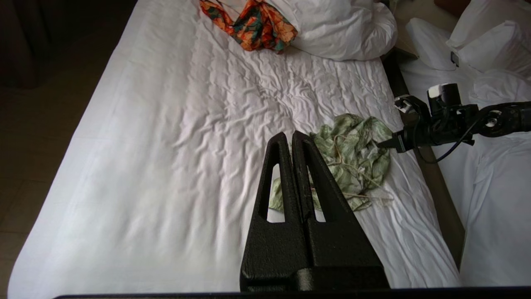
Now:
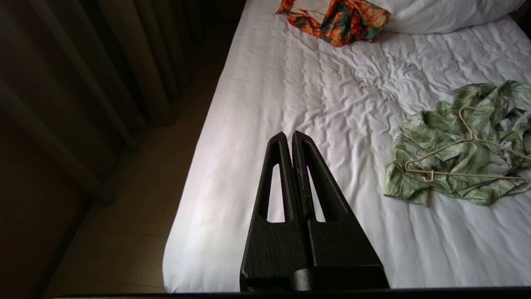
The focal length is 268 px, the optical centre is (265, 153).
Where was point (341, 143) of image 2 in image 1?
[237, 153]
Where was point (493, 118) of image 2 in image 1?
[356, 147]
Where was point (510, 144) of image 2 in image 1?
[364, 170]
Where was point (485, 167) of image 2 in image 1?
[347, 187]
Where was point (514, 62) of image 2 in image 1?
[377, 99]
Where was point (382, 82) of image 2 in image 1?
[281, 95]
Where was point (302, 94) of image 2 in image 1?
[205, 94]
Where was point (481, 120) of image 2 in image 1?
[348, 148]
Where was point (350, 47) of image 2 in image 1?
[258, 54]
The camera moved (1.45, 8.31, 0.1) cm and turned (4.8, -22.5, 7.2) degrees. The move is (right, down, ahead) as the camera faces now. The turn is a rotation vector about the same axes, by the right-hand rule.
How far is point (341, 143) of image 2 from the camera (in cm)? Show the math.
Match in image 1: (237, 153)
Lens distortion: small
With the camera's turn undone = (237, 153) rotated by (-4.8, 22.5, -7.2) degrees = (346, 173)
Parallax in y = 173 - 143 = 30 px
Pixels from centre = 173 - 153 = 20 px
Depth = (focal length * move down - pixels from centre * move ahead) / parallax = (268 * 8.31 - 20 * 0.1) / 30 = (2227.08 - 2) / 30 = 2225.08 / 30 = 74.2 cm
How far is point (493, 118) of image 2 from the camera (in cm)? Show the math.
Match in image 1: (356, 147)
Lens distortion: small
With the camera's turn undone = (356, 147) rotated by (-4.8, 22.5, -7.2) degrees = (499, 149)
Parallax in y = 149 - 118 = 31 px
Pixels from centre = 149 - 153 = -4 px
Depth = (focal length * move down - pixels from centre * move ahead) / parallax = (268 * 8.31 - (-4) * 0.1) / 31 = (2227.08 - (-0.4)) / 31 = 2227.48 / 31 = 71.9 cm
